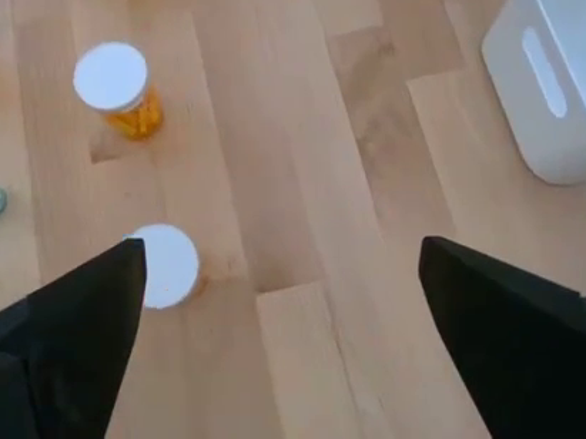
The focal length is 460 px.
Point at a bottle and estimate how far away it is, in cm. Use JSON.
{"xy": [161, 265], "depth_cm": 24.9}
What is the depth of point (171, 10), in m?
0.364
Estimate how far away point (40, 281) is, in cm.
31.4
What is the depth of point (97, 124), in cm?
34.2
